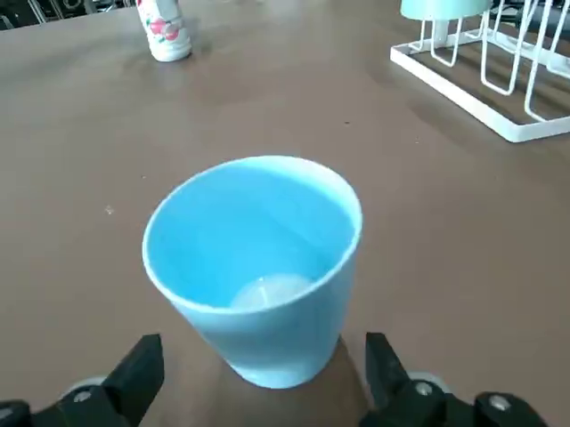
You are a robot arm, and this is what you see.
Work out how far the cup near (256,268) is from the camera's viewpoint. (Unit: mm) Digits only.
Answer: 181
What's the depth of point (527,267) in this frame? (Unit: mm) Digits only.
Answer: 187
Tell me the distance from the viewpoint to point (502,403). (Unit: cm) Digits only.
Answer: 8.8
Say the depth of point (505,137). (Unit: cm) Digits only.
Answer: 27.6
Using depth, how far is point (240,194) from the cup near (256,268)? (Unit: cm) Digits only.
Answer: 4.6
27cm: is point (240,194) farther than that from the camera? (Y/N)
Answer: N
